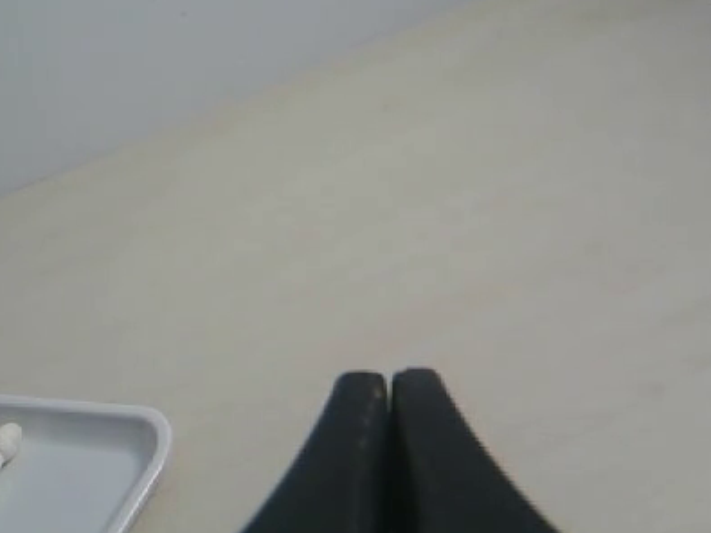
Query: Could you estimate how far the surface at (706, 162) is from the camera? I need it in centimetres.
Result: ~47.2 cm
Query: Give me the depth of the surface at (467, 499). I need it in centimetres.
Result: ~8.6 cm
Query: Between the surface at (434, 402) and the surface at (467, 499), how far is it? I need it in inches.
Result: ~0.9 in
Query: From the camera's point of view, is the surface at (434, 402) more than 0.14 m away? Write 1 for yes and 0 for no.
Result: 0
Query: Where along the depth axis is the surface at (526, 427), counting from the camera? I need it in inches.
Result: ~14.5 in
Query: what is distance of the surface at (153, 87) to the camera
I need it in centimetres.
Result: ~65.7 cm
